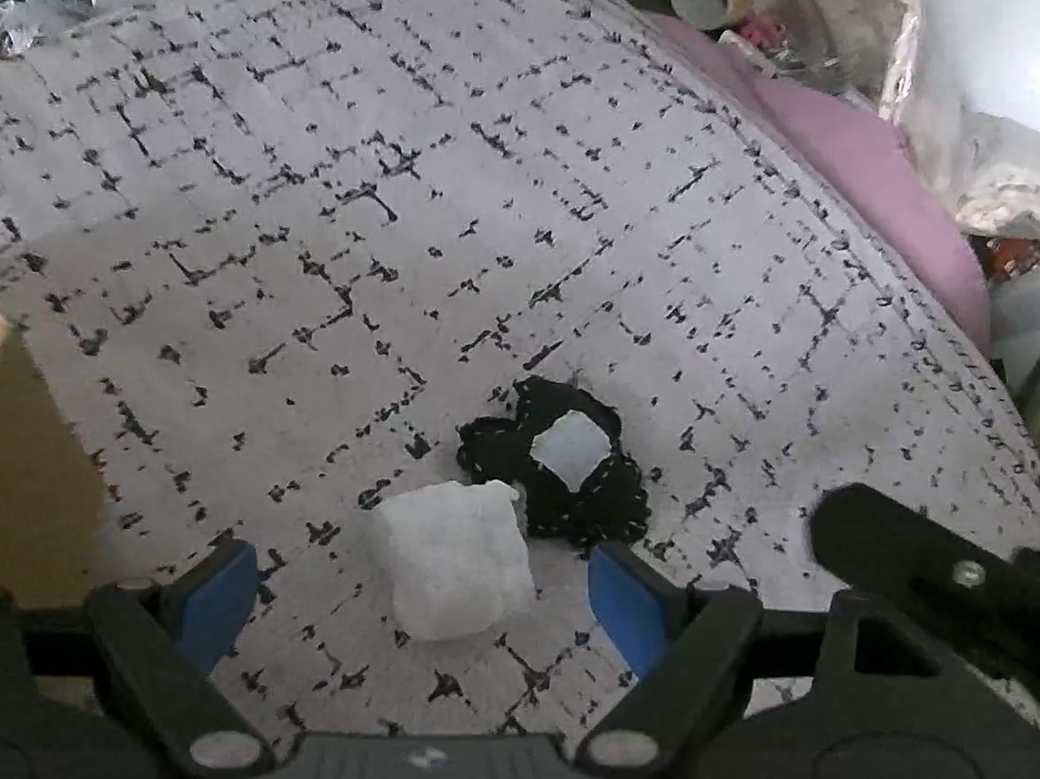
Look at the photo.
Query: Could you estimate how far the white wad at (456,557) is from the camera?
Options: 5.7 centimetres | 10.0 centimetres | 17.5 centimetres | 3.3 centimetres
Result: 17.5 centimetres
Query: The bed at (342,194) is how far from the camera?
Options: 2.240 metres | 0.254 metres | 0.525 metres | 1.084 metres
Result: 0.254 metres
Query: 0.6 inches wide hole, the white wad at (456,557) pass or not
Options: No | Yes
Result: No
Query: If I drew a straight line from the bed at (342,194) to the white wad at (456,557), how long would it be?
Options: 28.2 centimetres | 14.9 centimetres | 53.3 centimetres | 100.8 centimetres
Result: 14.9 centimetres
